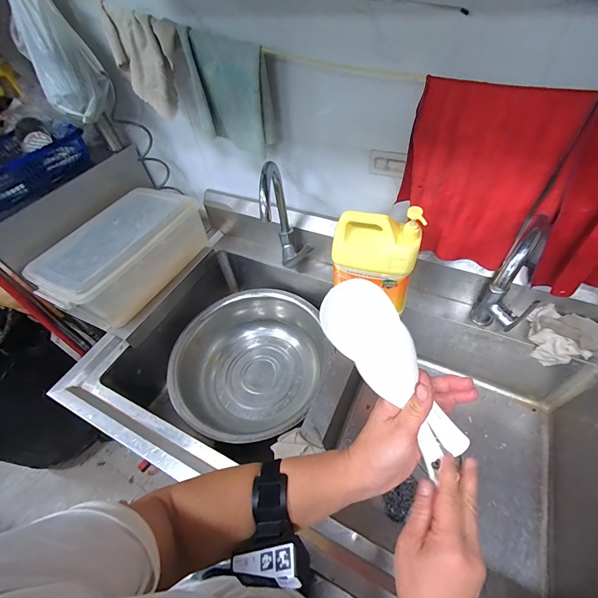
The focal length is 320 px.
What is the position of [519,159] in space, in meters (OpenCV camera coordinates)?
(0.368, -0.233, 0.507)

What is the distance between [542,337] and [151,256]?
1005 mm

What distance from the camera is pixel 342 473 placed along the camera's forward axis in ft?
1.073

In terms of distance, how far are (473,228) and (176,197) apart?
0.850 meters

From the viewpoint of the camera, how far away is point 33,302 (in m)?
1.044

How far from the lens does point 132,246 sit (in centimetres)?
86.0

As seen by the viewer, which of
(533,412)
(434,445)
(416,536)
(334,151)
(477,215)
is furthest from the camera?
(533,412)

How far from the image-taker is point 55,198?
880 millimetres

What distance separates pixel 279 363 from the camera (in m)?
1.054

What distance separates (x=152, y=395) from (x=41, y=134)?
847 millimetres

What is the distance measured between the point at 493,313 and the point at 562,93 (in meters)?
0.460

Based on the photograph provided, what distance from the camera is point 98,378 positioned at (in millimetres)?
830

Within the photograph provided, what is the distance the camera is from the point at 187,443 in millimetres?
716

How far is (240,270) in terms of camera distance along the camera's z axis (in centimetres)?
112.5

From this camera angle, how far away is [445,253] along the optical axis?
0.713 m

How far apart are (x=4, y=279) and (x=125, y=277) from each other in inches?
16.84

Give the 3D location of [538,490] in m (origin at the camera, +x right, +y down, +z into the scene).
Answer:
(0.590, 0.467, 0.792)

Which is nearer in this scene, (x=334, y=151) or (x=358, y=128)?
(x=358, y=128)

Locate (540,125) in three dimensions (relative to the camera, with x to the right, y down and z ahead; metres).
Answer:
(0.372, -0.267, 0.462)

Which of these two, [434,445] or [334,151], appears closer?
[434,445]

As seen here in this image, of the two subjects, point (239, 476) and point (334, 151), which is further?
point (334, 151)

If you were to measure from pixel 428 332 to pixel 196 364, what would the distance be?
28.30 inches

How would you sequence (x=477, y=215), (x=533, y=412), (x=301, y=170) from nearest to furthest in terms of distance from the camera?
1. (x=477, y=215)
2. (x=301, y=170)
3. (x=533, y=412)
